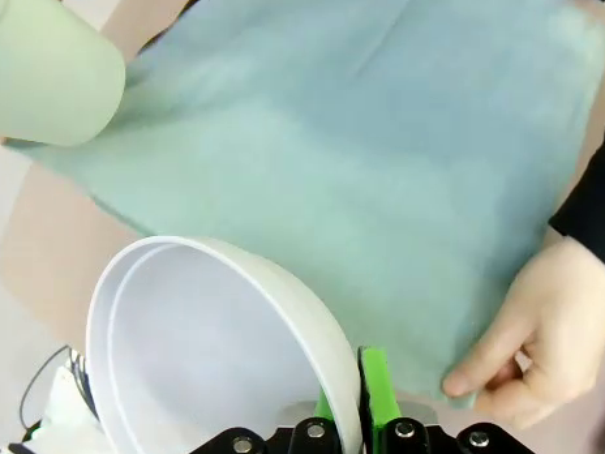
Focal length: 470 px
Let me know whether pixel (120,408) is farther from the camera than 9 centimetres.
Answer: yes
Let me know whether pixel (374,234) is farther from the camera than 70 centimetres.
Answer: no
Let me know whether pixel (494,25) is farther from the camera than 70 centimetres.
Answer: no
Let me know whether pixel (526,108) is farther from the camera than 20 centimetres.
Answer: yes
Let me know whether pixel (64,82) is farther from the camera than 9 centimetres.
Answer: yes
